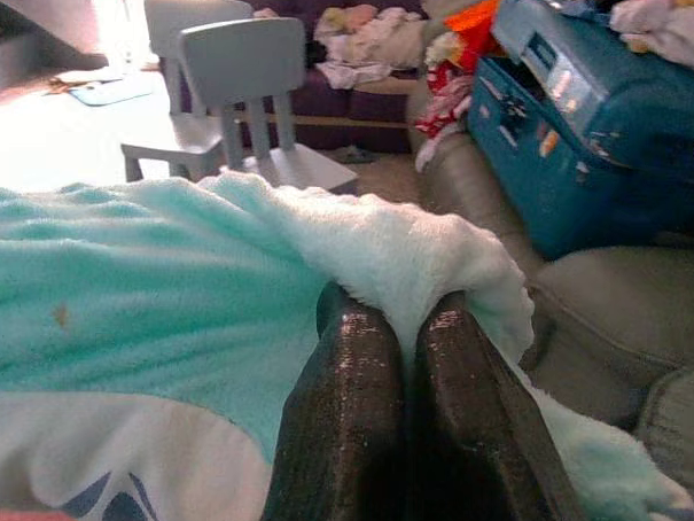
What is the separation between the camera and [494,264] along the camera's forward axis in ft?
0.305

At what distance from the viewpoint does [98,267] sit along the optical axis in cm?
10.7

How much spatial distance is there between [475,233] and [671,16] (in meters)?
0.769

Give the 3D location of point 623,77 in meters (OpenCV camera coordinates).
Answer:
(0.370, -0.245, 0.618)

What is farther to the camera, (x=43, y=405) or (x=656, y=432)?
(x=656, y=432)

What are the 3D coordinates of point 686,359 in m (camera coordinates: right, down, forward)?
(0.334, 0.098, 0.457)

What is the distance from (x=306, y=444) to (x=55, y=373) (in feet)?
0.246

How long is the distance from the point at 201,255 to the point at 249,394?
0.112 feet

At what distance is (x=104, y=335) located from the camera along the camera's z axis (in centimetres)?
10.5

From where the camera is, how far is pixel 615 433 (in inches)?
3.64

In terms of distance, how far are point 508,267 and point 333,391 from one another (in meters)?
0.056

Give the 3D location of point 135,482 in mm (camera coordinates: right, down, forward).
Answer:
(-42, 44, 94)

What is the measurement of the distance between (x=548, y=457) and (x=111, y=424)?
8.5cm

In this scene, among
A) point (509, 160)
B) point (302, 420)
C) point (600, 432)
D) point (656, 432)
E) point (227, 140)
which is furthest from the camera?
point (227, 140)

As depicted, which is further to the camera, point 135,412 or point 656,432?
point 656,432

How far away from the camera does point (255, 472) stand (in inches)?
3.61

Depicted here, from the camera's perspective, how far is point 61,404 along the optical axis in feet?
0.332

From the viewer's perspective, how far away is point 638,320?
0.509 metres

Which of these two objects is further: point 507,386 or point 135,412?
point 135,412

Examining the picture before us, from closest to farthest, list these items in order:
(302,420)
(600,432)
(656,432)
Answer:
1. (302,420)
2. (600,432)
3. (656,432)

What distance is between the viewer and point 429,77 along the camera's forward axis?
1.327 metres

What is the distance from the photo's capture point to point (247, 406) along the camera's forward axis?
10.0cm

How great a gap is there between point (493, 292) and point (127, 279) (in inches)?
3.19
